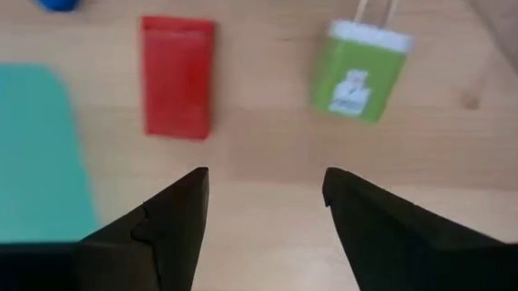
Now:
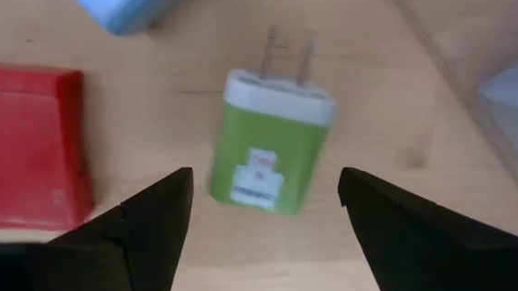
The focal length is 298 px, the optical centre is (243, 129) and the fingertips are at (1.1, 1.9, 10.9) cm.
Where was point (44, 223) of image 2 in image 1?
[183, 133]
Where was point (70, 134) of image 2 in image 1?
[207, 67]
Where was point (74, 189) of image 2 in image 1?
[206, 109]
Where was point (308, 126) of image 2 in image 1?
[393, 54]
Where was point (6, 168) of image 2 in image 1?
[163, 90]
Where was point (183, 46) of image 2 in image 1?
[293, 2]
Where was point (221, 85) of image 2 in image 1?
[320, 29]
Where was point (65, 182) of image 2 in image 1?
[202, 102]
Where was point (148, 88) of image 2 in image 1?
[262, 35]
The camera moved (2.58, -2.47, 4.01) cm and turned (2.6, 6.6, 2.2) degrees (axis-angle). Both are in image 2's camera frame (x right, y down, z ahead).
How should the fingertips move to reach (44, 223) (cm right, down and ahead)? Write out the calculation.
Match in image 1: (183, 133)
Lens distortion: small
Without the rotation = (183, 133) rotated by (-2.6, -6.6, -2.2) degrees = (147, 150)
Parallax in x = 147 − 44 = 103 px
Pixels from centre = 147 − 243 = -96 px
Depth = (focal length × move right − pixels from centre × move ahead) / parallax = (298 × 2.58 − (-96) × 4.01) / 103 = (768.84 − (-384.96)) / 103 = 1153.8 / 103 = 11.2 cm
Right of the camera = (x − centre x) × depth / focal length = (44 − 243) × 11.2 / 298 = -7.5 cm
Down from the camera = (y − centre y) × depth / focal length = (223 − 129) × 11.2 / 298 = 3.5 cm
Offset = (right, down, depth) − fingertips = (-7.5, 3.5, 11.2) − (1.1, 1.9, 10.9) = (-8.6, 1.6, 0.3) cm
Between the fingers? no
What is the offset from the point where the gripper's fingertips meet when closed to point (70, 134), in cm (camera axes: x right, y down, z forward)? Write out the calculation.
Match in image 1: (207, 67)
Lens distortion: small
Without the rotation = (207, 67) rotated by (-2.6, -6.6, -2.2) degrees = (170, 82)
Parallax in x = 170 − 70 = 100 px
Pixels from centre = 170 − 243 = -73 px
Depth = (focal length × move right − pixels from centre × move ahead) / parallax = (298 × 2.58 − (-73) × 4.01) / 100 = (768.84 − (-292.73)) / 100 = 1061.57 / 100 = 10.6 cm
Right of the camera = (x − centre x) × depth / focal length = (70 − 243) × 10.6 / 298 = -6.2 cm
Down from the camera = (y − centre y) × depth / focal length = (134 − 129) × 10.6 / 298 = 0.2 cm
Offset = (right, down, depth) − fingertips = (-6.2, 0.2, 10.6) − (1.1, 1.9, 10.9) = (-7.3, -1.7, -0.3) cm
Between the fingers? no
